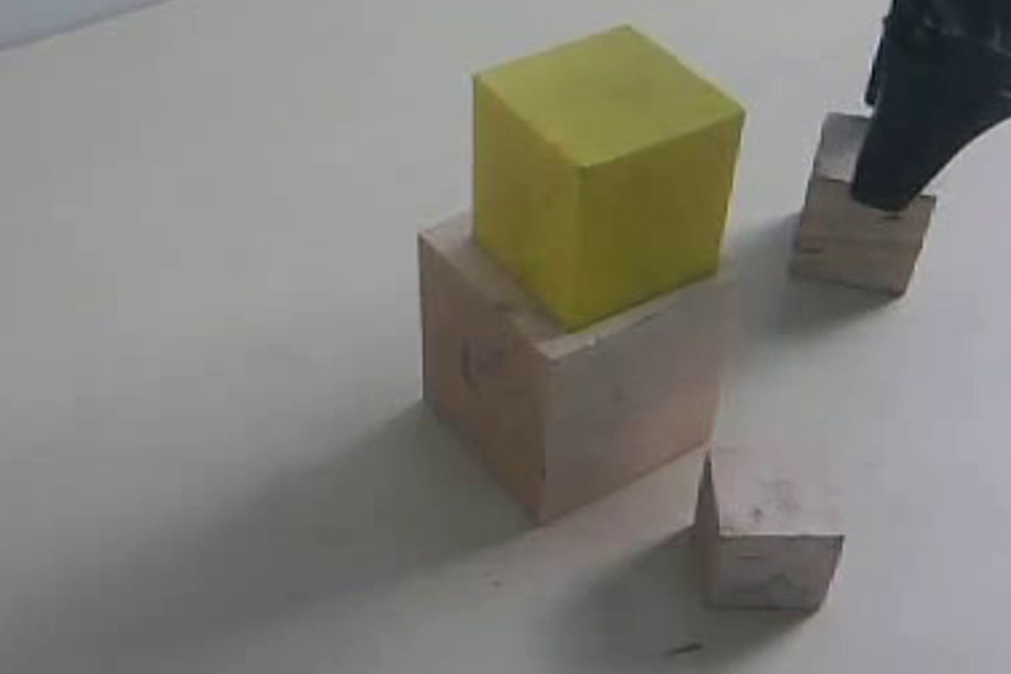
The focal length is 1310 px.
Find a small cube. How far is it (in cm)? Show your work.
Position in the image: (766, 544)
Edge pixels: (757, 609), (779, 472)
Size in the image = √((779 − 757)² + (609 − 472)²) = 139 px
Real size ≈ 4.7 cm
Depth = focal length × real size / size in the image = 1310 × 4.7 / 139 = 44.3 cm
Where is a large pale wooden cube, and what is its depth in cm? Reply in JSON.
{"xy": [571, 415], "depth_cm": 43.5}
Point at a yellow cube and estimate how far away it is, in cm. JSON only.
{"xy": [605, 148], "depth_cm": 37.8}
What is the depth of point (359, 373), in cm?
52.2
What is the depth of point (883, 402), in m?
0.52
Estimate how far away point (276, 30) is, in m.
0.69
